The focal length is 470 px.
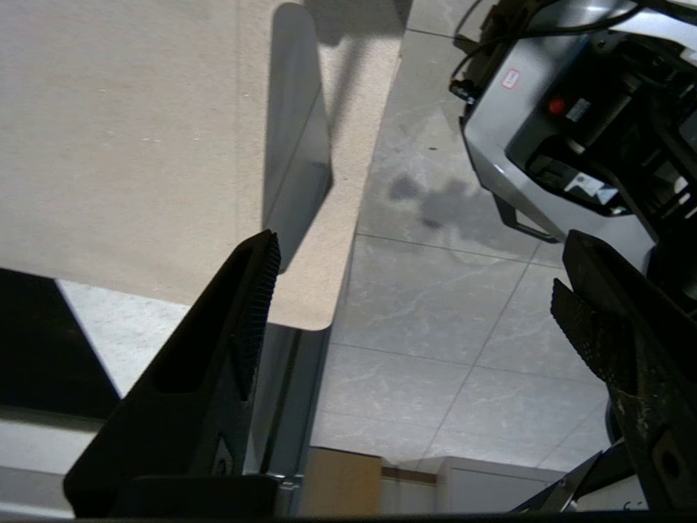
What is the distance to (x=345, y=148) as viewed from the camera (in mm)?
270

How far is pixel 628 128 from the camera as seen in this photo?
2.427 ft

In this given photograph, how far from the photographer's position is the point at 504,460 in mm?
1890

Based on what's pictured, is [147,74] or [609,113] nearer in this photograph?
[147,74]

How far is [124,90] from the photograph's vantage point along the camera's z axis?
0.249 m

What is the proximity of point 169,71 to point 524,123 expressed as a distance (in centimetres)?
67.8

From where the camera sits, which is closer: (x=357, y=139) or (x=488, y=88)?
(x=357, y=139)

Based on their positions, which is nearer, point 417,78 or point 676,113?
point 676,113

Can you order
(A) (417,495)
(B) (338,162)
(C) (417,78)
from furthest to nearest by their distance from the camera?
1. (A) (417,495)
2. (C) (417,78)
3. (B) (338,162)

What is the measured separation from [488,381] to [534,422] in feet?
0.872

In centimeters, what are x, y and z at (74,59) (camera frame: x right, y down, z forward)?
(-13.7, -10.1, 24.3)

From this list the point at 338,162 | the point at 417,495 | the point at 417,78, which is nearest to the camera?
the point at 338,162

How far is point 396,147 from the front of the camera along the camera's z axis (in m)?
1.179

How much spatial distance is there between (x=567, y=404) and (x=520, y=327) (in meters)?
0.404

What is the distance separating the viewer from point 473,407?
1729 millimetres

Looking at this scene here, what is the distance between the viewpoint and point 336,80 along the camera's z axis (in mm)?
239

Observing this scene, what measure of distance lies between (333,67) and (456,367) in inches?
60.35

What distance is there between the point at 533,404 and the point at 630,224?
0.986 m

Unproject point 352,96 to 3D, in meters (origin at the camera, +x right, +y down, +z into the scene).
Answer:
(0.002, -0.086, 0.245)

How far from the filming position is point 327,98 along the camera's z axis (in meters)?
0.246

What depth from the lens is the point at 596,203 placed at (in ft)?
2.717

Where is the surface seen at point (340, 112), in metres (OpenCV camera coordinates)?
(-0.004, -0.080, 0.253)

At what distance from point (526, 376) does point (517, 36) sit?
1137 millimetres
